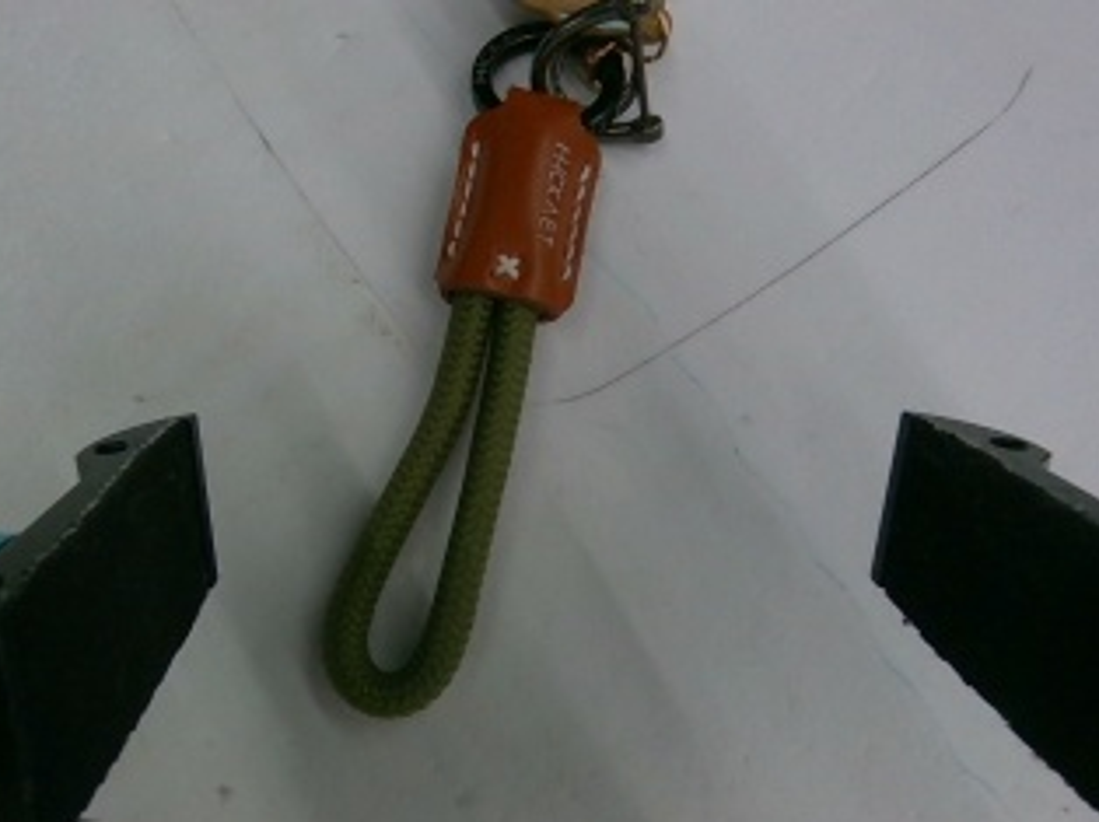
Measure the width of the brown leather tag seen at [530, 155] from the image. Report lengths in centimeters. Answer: 2.2 cm.
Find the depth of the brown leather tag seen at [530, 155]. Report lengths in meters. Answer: 0.123 m.
